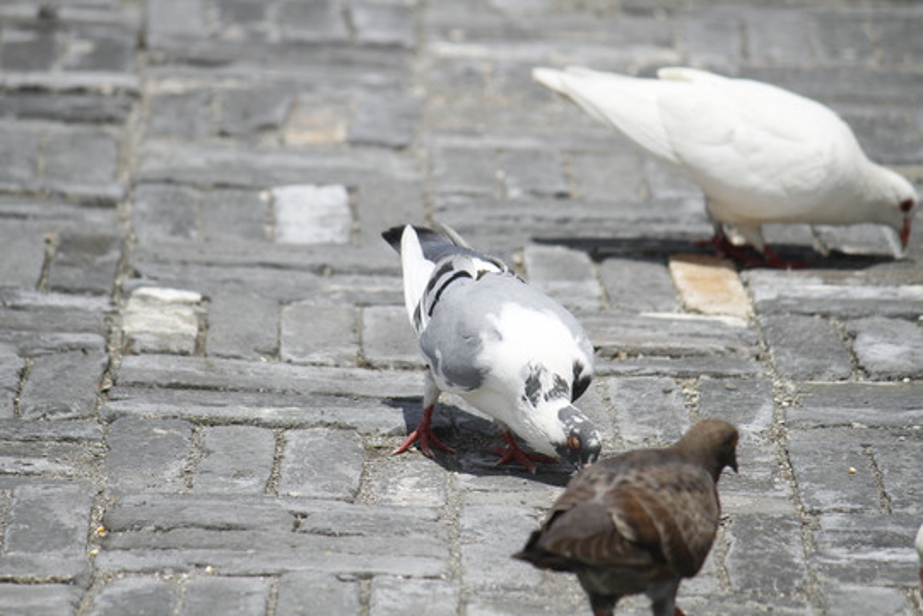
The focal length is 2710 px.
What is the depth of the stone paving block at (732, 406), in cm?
1002.3
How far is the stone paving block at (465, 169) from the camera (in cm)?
1360.9
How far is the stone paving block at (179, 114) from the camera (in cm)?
1440.6
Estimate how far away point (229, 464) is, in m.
9.070
